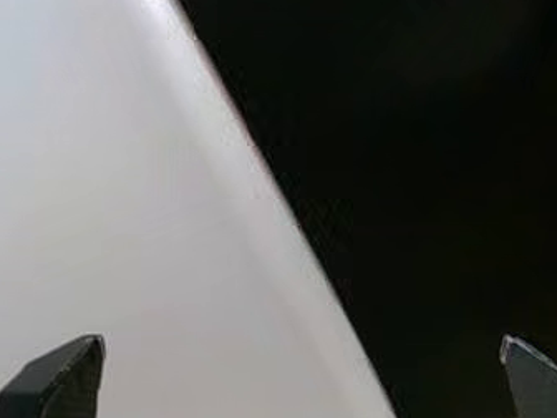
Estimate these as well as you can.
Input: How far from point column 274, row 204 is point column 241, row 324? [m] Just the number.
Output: 0.053
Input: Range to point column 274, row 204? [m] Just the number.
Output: 0.287
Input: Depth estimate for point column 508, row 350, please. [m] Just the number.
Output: 0.111
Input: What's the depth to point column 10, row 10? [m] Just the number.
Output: 0.304
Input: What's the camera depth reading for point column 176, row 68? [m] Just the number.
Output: 0.296
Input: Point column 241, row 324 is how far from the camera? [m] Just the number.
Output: 0.288
